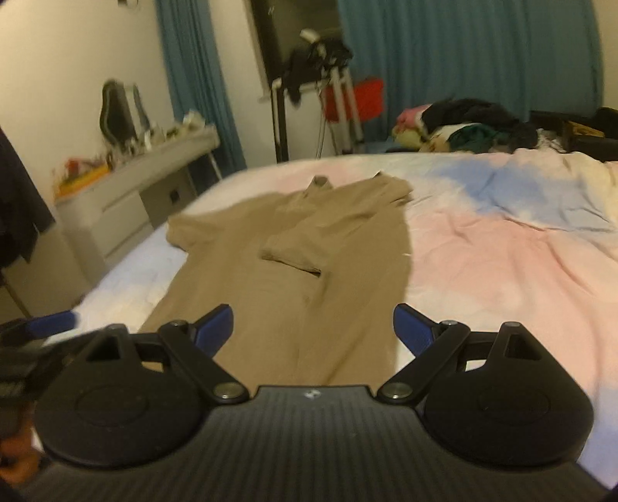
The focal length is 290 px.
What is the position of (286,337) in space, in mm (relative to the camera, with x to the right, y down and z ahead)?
(-31, 109, 308)

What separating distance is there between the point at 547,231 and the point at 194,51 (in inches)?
87.61

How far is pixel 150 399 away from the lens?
50 mm

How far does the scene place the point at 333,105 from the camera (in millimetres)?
1245

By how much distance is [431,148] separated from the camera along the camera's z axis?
4.142 ft

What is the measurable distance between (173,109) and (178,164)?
0.705 metres

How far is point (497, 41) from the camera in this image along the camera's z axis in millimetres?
1101

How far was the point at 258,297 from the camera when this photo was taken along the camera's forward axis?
36.9 cm

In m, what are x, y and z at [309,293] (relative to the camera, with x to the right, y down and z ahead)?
(-0.006, 0.067, 0.360)

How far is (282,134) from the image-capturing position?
1340 millimetres

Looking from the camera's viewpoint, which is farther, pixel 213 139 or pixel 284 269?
pixel 213 139

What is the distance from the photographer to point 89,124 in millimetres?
1205

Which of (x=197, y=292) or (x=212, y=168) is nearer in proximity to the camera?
(x=197, y=292)

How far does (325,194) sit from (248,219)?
0.512ft

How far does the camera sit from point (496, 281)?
1.049ft

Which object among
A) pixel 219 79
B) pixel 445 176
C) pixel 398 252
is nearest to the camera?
pixel 398 252

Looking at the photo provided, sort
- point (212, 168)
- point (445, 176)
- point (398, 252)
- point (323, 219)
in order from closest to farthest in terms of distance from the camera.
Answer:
point (398, 252), point (323, 219), point (445, 176), point (212, 168)

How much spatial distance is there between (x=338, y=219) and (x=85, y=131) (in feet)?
5.461

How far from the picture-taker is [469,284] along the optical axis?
0.326m

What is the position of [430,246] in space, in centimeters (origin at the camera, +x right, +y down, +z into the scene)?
(17.7, 1.0, 41.0)

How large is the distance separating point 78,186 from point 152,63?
125.9cm

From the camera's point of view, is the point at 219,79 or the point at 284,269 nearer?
the point at 284,269

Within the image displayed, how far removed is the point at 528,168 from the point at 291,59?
1.746 m
